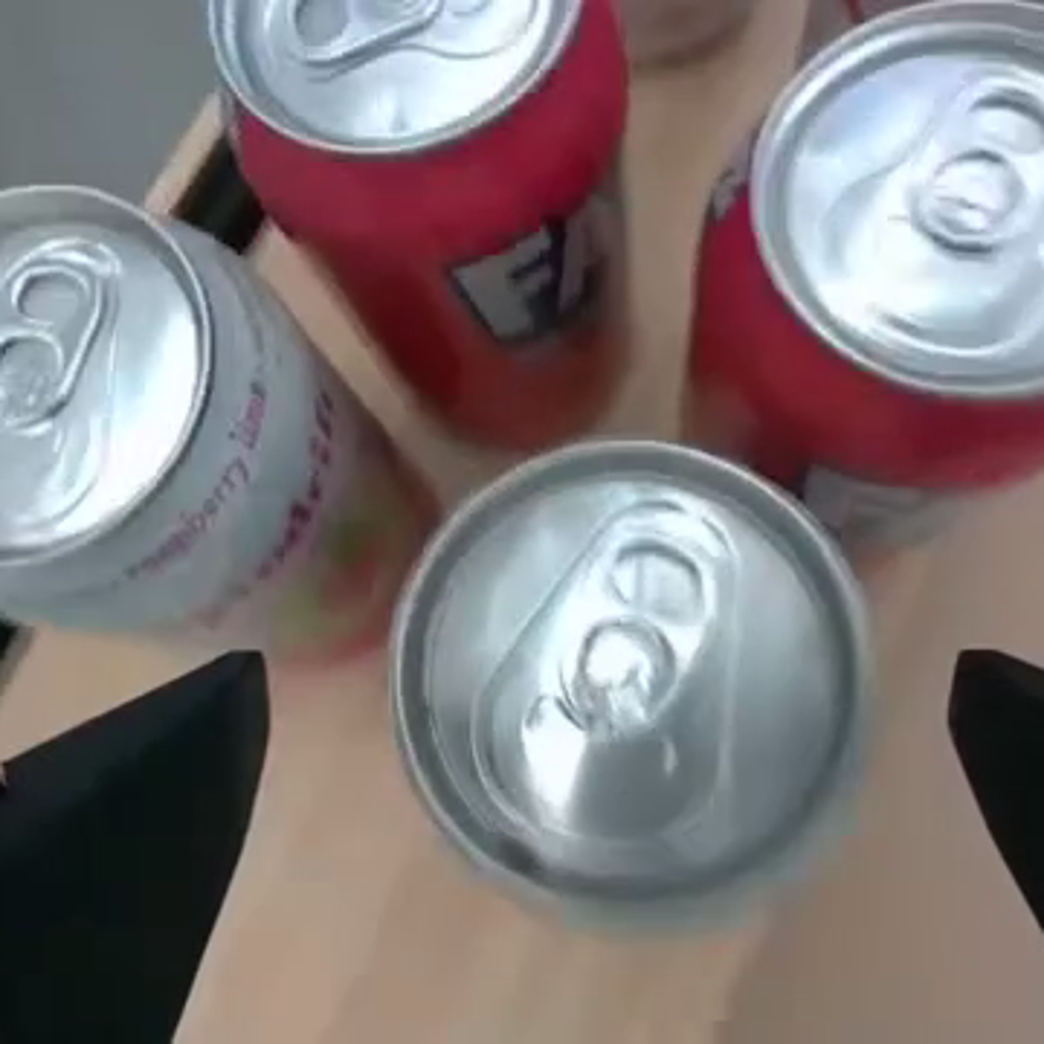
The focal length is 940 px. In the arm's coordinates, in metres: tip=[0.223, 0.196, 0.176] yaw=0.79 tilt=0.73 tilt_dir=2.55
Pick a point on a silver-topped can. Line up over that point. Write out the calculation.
Silver-topped can: at (624, 674)
Spot straight below the gripper: (611, 697)
Offset right in the picture ≈ 0.001 m
Offset up in the picture ≈ 0.003 m
Picture right, in the arm's axes = (cos(yaw), sin(yaw)) = (cos(0.79), sin(0.79)) = (0.704, 0.710)
Picture up, in the arm's axes = (-sin(yaw), cos(yaw)) = (-0.710, 0.704)
Move = offset right * picture right + offset up * picture up = 0.001 * (0.704, 0.710) + 0.003 * (-0.710, 0.704) = (-0.001, 0.003) m
Goal = tip + move = (0.223, 0.196) + (-0.001, 0.003) = (0.222, 0.199) m
Length of the move = sqrt((-0.001)^2 + 0.003^2) = 0.003 m
Lined up already (within 0.02 m)? 0.003 < 0.02, so yes
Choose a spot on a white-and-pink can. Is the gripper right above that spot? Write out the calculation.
White-and-pink can: at (53, 407)
Spot straight below the gripper: (611, 697)
Offset right in the picture ≈ -0.066 m
Offset up in the picture ≈ 0.034 m
Picture right, in the arm's axes = (cos(yaw), sin(yaw)) = (cos(0.79), sin(0.79)) = (0.704, 0.710)
Picture up, in the arm's axes = (-sin(yaw), cos(yaw)) = (-0.710, 0.704)
Move = offset right * picture right + offset up * picture up = -0.066 * (0.704, 0.710) + 0.034 * (-0.710, 0.704) = (-0.071, -0.023) m
Goal = tip + move = (0.223, 0.196) + (-0.071, -0.023) = (0.152, 0.173) m
Length of the move = sqrt((-0.071)^2 + (-0.023)^2) = 0.075 m
Lined up (within 0.02 m)? 0.075 >= 0.02, so no
